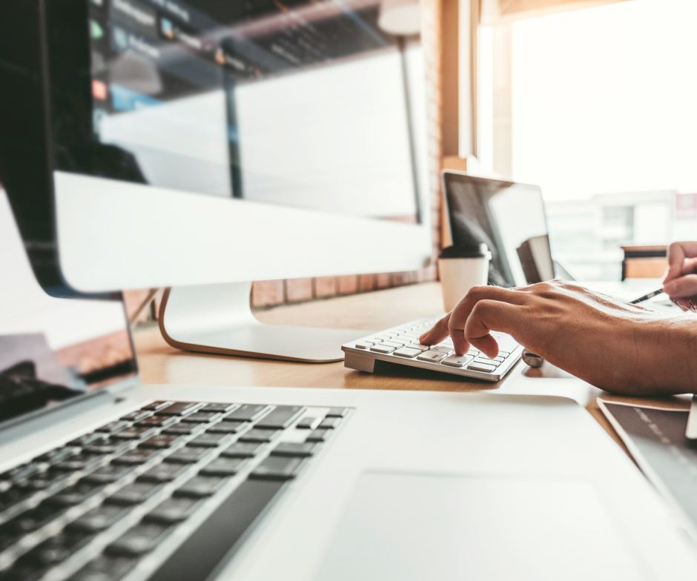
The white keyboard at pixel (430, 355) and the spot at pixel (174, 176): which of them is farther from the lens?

the white keyboard at pixel (430, 355)

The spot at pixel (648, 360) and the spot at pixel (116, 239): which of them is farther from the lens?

the spot at pixel (648, 360)

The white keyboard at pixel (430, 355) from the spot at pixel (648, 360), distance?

6.4 inches

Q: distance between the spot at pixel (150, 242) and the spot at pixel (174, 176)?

2.1 inches

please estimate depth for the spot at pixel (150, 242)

14.4 inches

